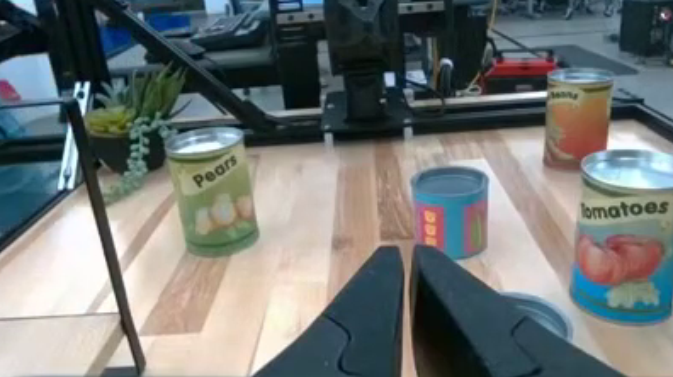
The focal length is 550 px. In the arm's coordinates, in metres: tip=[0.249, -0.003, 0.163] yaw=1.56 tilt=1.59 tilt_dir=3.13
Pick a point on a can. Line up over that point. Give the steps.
Can: at (638, 180)
Spot straight below the gripper: below the image
Offset right in the image: about 0.160 m
Offset up in the image: about 0.223 m
Image right, in the arm's axes = (cos(yaw), sin(yaw)) = (cos(1.56), sin(1.56)) = (0.011, 1.000)
Image up, in the arm's axes = (-sin(yaw), cos(yaw)) = (-1.000, 0.011)
Move = offset right * image right + offset up * image up = 0.160 * (0.011, 1.000) + 0.223 * (-1.000, 0.011) = (-0.221, 0.162) m
Target = tip + move = (0.249, -0.003) + (-0.221, 0.162) = (0.028, 0.159) m
Length of the move = sqrt((-0.221)^2 + 0.162^2) = 0.274 m
Lined up before the move (within 0.02 m)? 0.274 >= 0.02, so no
